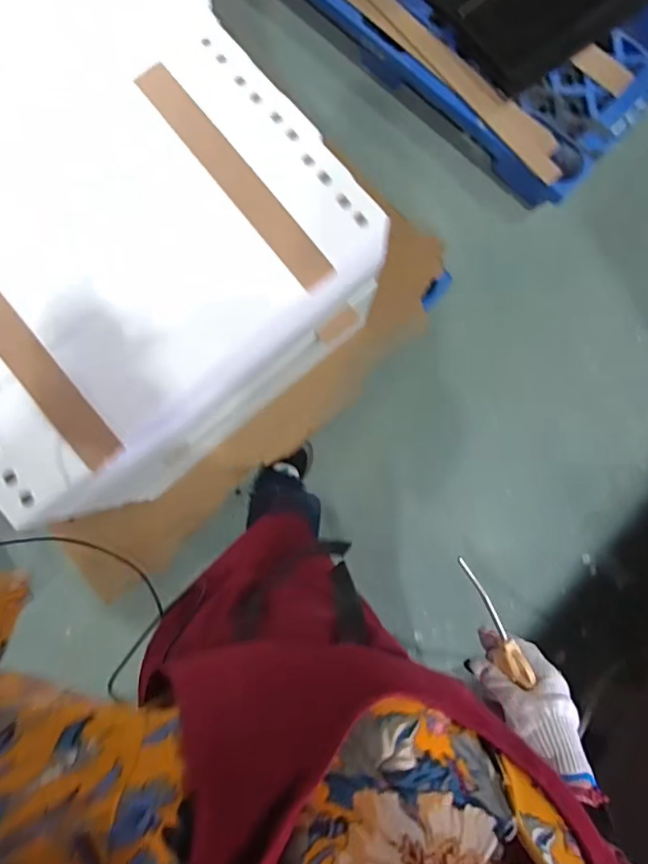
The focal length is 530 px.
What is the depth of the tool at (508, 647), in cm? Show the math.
Opposite edges: (458, 558), (535, 685)
True span across the view ≈ 15.0 cm
Apparent span = √((535 - 458)² + (685 - 558)²) = 149 px
Distance from the camera = focal length · true span / apparent span = 530 · 15.0 / 149 = 53.4 cm
